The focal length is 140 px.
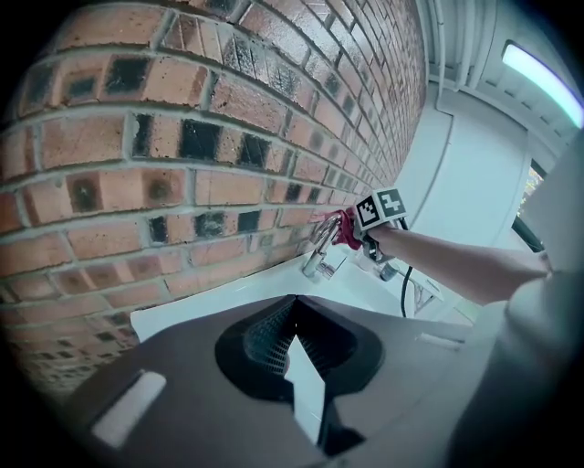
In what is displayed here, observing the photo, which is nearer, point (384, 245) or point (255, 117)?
point (255, 117)

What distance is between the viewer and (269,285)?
1.211 ft

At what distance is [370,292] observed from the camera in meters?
0.569

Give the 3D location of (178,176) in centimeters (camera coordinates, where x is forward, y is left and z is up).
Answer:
(13.2, 14.0, 6.7)

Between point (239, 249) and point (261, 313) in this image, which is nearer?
point (261, 313)

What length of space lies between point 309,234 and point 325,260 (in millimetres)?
190

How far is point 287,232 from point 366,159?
417mm

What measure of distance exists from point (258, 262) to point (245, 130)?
11.48 inches

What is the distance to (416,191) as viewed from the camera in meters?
1.126

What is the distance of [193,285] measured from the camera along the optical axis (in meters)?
0.233

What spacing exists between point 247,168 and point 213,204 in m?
0.074

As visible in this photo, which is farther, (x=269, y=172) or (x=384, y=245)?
(x=384, y=245)

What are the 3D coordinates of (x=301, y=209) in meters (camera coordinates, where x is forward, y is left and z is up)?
(0.349, -0.020, 0.057)

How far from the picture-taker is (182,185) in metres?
0.141

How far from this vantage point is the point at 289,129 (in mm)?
197

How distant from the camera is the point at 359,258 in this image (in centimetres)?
68.2

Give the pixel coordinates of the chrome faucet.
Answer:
[321,246]

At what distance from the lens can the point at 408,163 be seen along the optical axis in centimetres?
113.1
